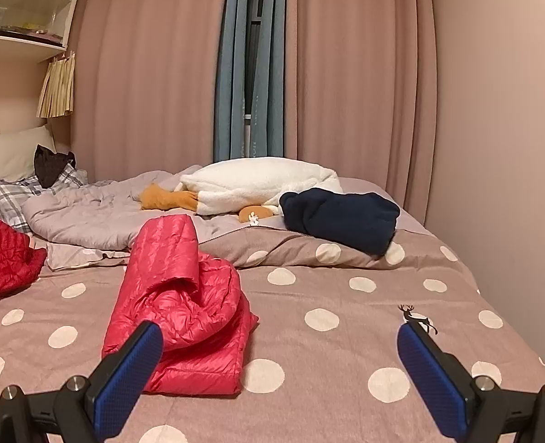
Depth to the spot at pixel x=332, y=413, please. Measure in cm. 30.1 centimetres
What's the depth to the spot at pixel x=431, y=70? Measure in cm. 123.1 centimetres
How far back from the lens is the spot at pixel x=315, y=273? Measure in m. 0.673 metres
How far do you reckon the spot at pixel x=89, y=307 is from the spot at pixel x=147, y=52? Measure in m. 1.431 metres
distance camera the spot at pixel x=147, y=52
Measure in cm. 127.3 centimetres
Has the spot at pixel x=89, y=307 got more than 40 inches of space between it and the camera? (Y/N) N
